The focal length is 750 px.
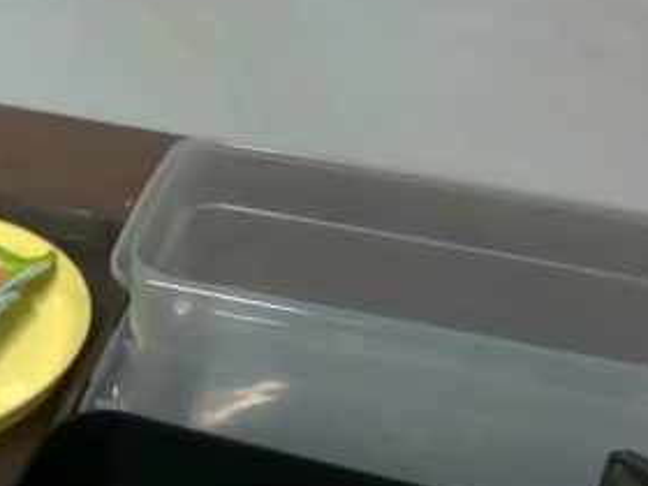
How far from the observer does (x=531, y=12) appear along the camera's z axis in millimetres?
558

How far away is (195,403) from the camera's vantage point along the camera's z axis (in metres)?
0.29

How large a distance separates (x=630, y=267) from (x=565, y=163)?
0.786ft

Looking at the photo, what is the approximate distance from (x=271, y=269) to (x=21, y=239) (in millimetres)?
141

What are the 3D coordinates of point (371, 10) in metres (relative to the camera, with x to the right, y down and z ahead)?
(0.032, -0.169, 0.560)

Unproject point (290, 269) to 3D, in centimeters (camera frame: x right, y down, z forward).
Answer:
(-1.8, 1.4, 38.4)

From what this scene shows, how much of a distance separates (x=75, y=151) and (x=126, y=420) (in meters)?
0.33

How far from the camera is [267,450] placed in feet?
0.90

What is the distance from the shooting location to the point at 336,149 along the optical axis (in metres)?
0.61

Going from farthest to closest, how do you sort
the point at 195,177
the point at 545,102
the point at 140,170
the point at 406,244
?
the point at 545,102 > the point at 140,170 > the point at 406,244 > the point at 195,177

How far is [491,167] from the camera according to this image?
2.018 ft

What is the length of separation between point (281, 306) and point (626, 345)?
0.23 m

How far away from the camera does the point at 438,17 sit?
562 millimetres

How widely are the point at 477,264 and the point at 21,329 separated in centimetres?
22.7

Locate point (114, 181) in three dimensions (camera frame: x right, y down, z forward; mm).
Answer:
(-150, -44, 523)

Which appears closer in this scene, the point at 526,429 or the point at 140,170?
the point at 526,429

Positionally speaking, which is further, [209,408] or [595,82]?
[595,82]

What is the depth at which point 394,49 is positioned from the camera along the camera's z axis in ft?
1.88

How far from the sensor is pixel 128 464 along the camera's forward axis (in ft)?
0.92

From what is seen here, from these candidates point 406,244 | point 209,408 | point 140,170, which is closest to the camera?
point 209,408

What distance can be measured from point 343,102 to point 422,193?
0.24 m

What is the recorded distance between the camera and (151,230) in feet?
0.93

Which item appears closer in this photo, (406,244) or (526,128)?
(406,244)
